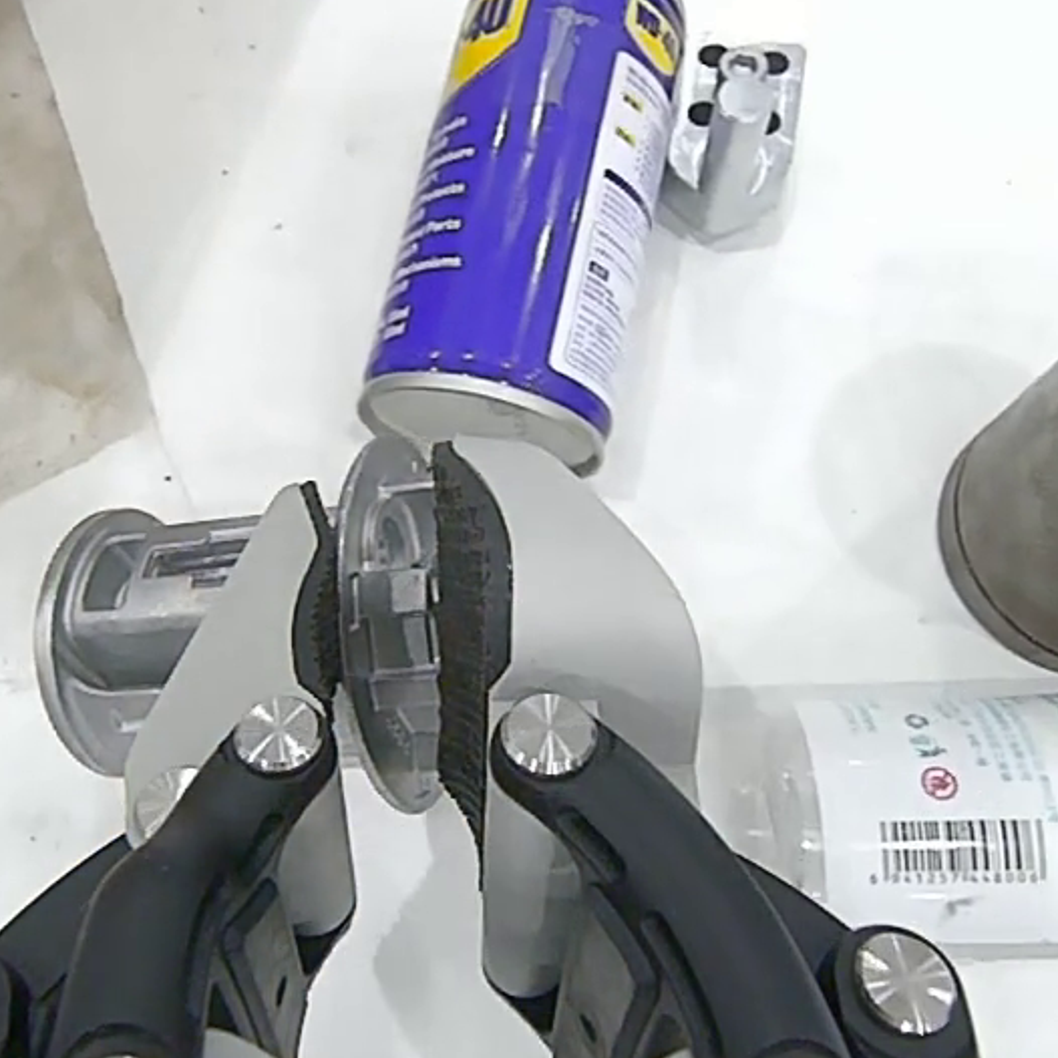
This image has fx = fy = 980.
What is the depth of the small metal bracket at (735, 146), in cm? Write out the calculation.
Physical size: about 4.1 cm
Opposite edges: (712, 246), (759, 42)
Apparent size = sqrt((759 - 712)^2 + (246 - 42)^2) = 209 px
Depth = focal length * physical size / apparent size = 980 * 4.1 / 209 = 19.2 cm
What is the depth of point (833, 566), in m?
0.180
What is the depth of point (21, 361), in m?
0.214
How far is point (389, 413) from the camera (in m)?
0.172
